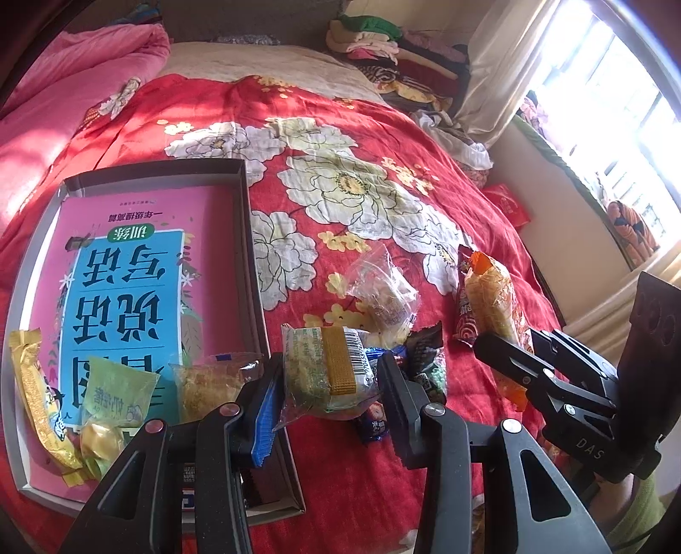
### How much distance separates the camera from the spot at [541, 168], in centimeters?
108.1 centimeters

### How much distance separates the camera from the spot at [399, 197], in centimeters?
31.1 centimeters

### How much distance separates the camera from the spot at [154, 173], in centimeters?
20.6 centimeters

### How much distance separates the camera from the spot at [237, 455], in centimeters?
6.3 centimeters

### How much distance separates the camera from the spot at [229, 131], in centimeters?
30.5 centimeters

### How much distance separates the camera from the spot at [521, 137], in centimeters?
112.1 centimeters

